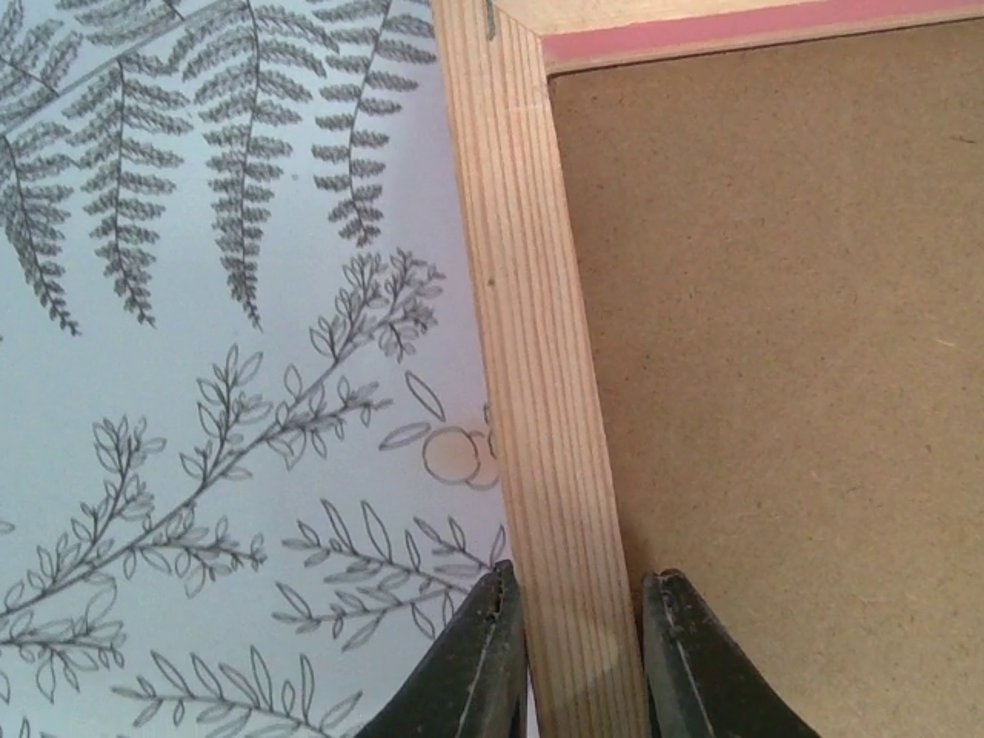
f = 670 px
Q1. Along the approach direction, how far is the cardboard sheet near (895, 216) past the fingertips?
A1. 38 millimeters

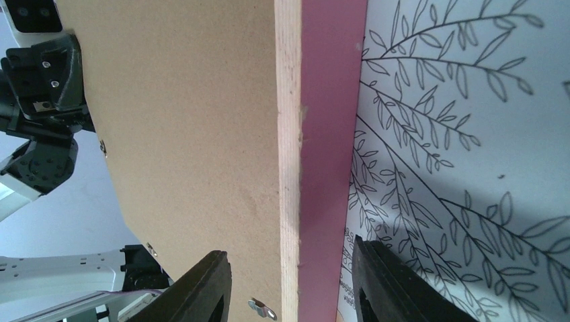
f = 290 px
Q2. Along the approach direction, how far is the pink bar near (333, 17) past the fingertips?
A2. 11 millimeters

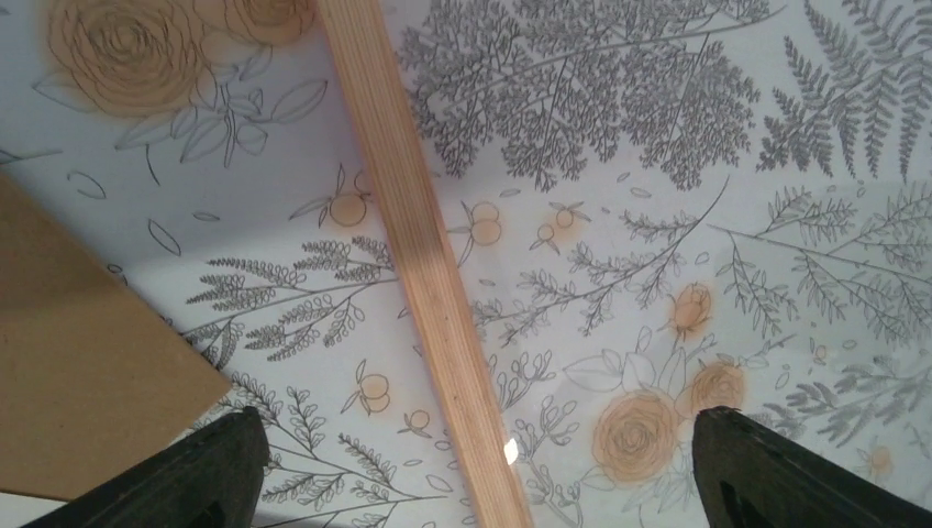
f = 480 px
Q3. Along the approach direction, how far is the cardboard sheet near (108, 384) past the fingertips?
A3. 39 millimeters

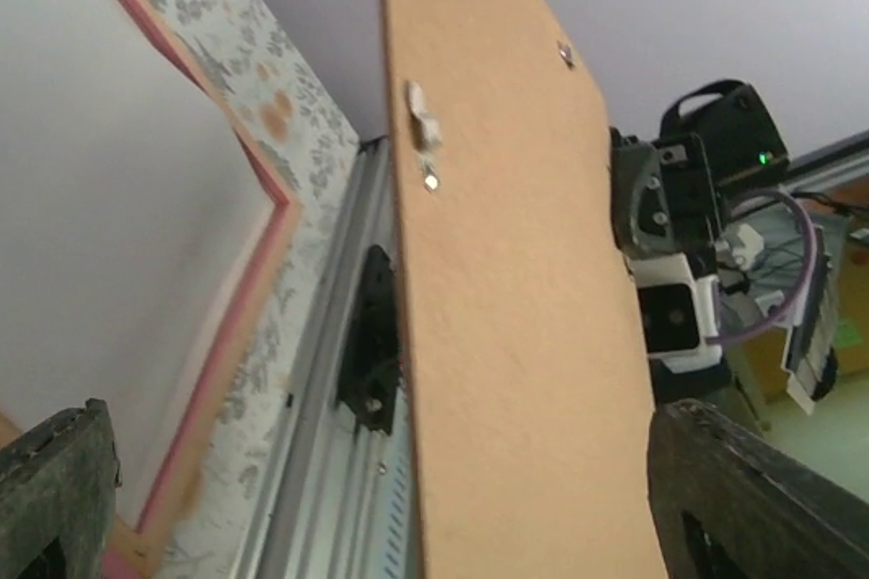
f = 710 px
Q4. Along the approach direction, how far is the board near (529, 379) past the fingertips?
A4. 85 millimeters

